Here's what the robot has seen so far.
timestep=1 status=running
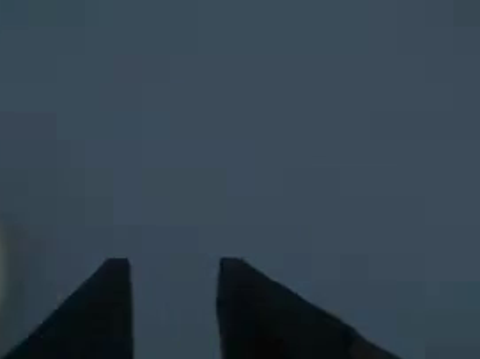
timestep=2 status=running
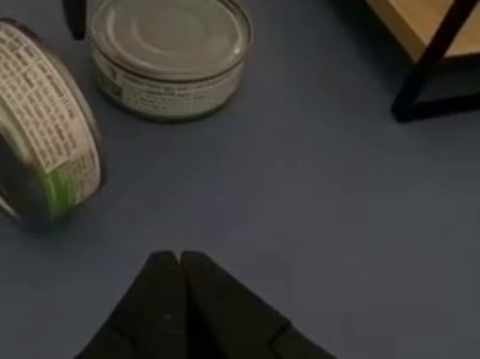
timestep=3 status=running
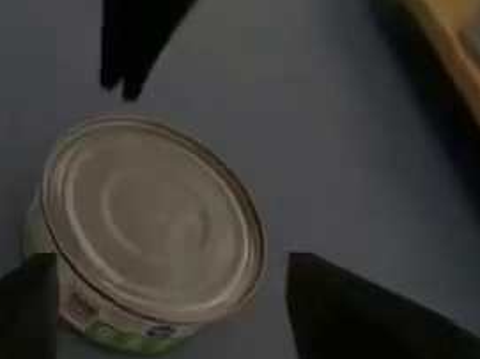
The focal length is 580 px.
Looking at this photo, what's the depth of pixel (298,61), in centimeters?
38.7 centimeters

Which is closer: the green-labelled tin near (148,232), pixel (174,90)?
The green-labelled tin near (148,232)

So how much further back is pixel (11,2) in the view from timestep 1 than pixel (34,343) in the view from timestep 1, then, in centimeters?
17.0 centimeters

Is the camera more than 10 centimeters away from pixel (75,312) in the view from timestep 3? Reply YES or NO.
YES

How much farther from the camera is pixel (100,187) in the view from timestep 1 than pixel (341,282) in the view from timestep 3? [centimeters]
13.4 centimeters

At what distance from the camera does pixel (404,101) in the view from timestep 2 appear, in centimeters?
32.9 centimeters

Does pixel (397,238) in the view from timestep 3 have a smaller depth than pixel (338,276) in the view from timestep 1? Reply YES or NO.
NO

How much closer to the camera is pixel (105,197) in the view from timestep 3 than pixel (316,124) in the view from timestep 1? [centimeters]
8.6 centimeters

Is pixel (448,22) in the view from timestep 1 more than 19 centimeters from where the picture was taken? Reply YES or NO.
YES

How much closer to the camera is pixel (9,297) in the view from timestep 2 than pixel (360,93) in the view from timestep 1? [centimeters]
4.0 centimeters

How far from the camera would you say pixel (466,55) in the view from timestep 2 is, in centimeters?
31.2 centimeters

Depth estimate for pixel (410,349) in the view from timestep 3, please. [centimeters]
7.3 centimeters

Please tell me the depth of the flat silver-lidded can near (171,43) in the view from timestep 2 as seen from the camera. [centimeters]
29.8 centimeters

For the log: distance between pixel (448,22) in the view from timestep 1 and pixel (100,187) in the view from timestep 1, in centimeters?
18.1 centimeters

